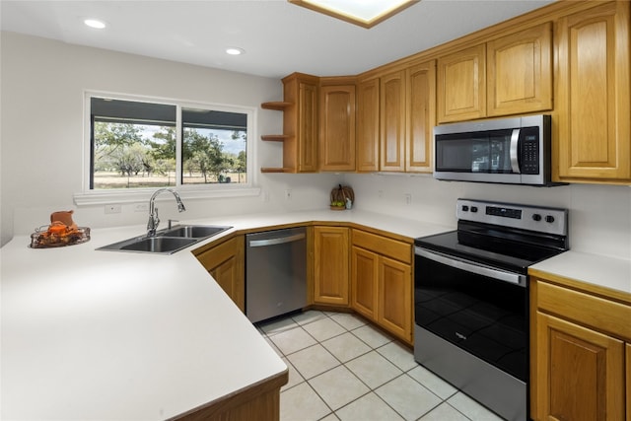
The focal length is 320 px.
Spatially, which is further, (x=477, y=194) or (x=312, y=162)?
(x=312, y=162)

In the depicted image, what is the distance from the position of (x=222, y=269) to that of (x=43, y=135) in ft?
5.37

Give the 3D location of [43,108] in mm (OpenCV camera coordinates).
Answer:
(-1985, -742, 2354)

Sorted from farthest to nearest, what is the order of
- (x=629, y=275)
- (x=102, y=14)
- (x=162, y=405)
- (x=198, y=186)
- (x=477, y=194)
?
(x=198, y=186) → (x=477, y=194) → (x=102, y=14) → (x=629, y=275) → (x=162, y=405)

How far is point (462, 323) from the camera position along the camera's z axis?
1981 mm

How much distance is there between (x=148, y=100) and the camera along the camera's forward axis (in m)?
2.77

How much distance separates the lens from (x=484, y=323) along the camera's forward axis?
6.10 feet

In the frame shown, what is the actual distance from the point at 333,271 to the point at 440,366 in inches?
46.7

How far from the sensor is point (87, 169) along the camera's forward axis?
2568mm

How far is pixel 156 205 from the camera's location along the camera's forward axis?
2795mm

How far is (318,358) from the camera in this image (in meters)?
2.37

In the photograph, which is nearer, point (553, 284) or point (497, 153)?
point (553, 284)

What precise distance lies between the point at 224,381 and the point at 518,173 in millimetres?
1926

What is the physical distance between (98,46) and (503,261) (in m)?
3.19

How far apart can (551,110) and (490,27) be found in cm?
69

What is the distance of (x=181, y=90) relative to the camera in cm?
287

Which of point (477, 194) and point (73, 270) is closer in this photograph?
point (73, 270)

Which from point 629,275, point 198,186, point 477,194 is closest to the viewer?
point 629,275

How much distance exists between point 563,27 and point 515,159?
2.42ft

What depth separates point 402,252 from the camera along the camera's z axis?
2.40m

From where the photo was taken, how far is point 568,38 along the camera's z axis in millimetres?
1741

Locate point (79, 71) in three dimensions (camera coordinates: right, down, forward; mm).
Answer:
(-1802, -1061, 2457)

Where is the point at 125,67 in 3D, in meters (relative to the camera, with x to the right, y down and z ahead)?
(-1.54, -1.16, 2.62)
